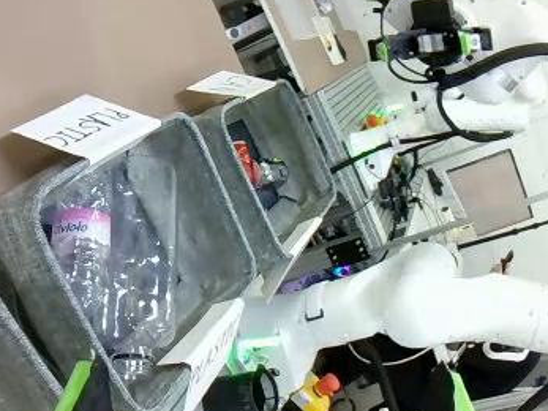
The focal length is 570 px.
Q: distance camera the surface at [281, 3]
Answer in mm. Just the number.
A: 1764
Q: Would you say the surface at [346, 46] or the surface at [204, 130] is farther from the camera?
A: surface at [346, 46]
Q: Say whether the surface at [435, 155] is located less than 5000 millimetres from the camera that shot this.
A: yes
Q: How far from the camera would you say the surface at [128, 297] is? Answer in mm. Just the number.
A: 589
Q: distance camera the surface at [240, 209]
Answer in mm. Just the number.
A: 702
Q: how far away is the surface at [136, 2] from the camera in this shot
Answer in mm. Just the number.
A: 773
Q: How far are the surface at [136, 2] and the surface at [204, 130] from each other? Answer in mm. Just the number.
A: 246
